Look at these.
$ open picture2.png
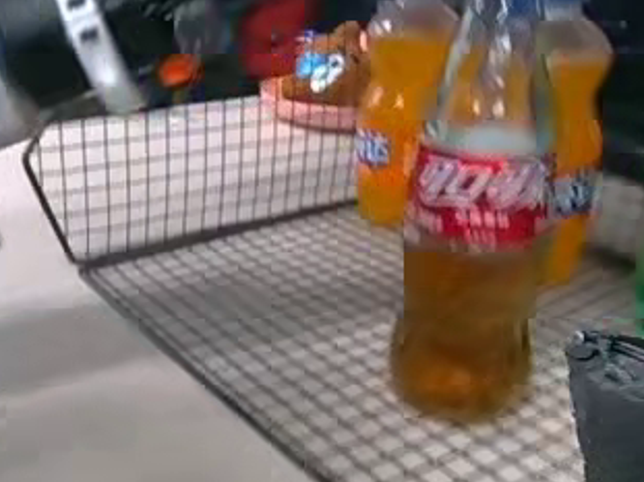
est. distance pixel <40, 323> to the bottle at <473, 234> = 0.212 m
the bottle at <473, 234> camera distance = 0.307 m
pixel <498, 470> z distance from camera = 0.308 m
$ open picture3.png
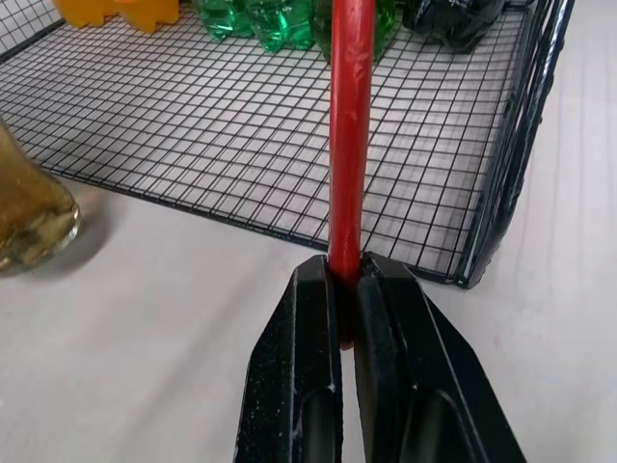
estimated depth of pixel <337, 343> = 0.065 m
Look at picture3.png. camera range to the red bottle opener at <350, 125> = 0.074 m
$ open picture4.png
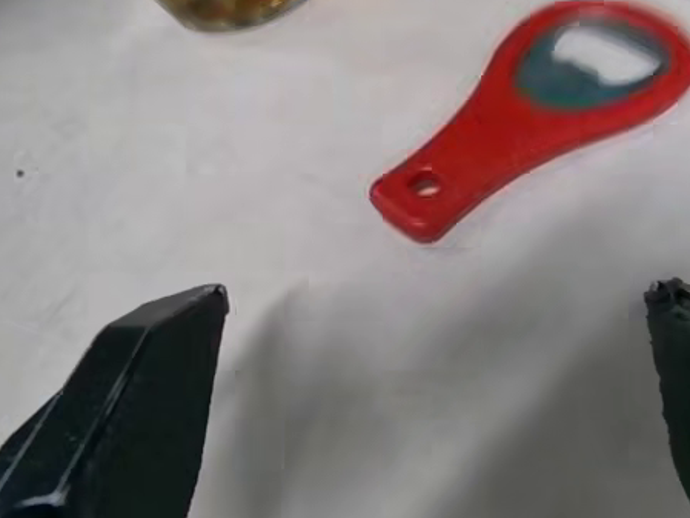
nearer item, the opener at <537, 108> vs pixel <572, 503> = Pixel <572, 503>
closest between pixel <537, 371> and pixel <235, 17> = Pixel <537, 371>
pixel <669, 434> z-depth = 0.092 m
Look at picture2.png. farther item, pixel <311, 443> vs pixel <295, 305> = Pixel <295, 305>
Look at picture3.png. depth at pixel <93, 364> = 0.169 m
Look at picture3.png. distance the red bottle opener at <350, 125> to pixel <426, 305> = 0.037 m
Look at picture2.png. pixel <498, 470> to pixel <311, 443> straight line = 0.069 m
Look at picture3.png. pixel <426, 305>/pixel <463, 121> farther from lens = Pixel <463, 121>
